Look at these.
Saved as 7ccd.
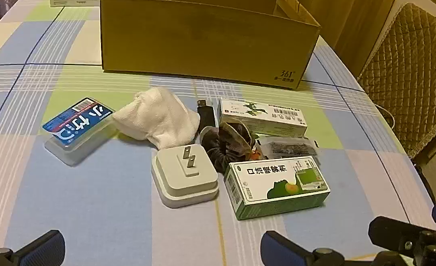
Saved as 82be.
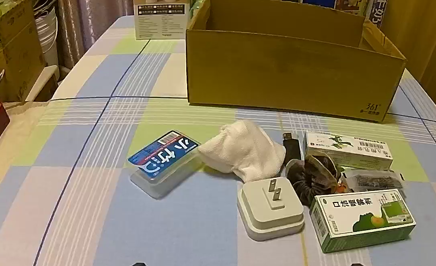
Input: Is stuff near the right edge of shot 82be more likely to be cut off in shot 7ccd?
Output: no
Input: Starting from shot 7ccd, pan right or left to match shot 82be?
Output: left
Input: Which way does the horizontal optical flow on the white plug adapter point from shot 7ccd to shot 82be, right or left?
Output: right
